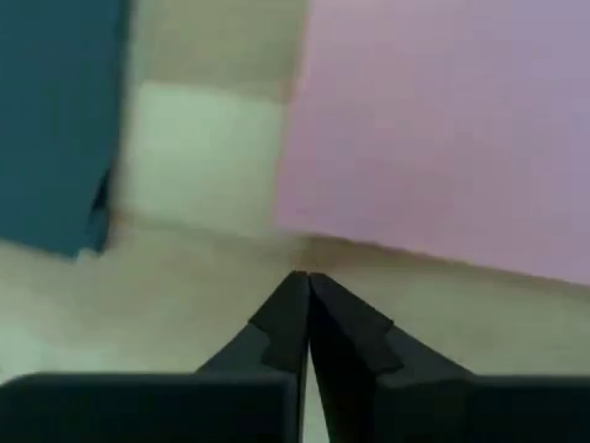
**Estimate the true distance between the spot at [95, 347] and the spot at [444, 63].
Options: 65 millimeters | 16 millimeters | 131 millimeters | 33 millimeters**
131 millimeters

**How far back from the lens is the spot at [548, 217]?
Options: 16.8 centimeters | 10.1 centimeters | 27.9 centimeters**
10.1 centimeters

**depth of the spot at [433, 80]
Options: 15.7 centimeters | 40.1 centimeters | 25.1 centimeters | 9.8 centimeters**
9.8 centimeters

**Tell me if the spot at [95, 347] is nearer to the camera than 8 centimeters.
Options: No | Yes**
No

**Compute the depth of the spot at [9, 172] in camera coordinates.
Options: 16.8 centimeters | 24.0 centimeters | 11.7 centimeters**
11.7 centimeters

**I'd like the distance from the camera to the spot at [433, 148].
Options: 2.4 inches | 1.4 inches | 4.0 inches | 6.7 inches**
4.0 inches

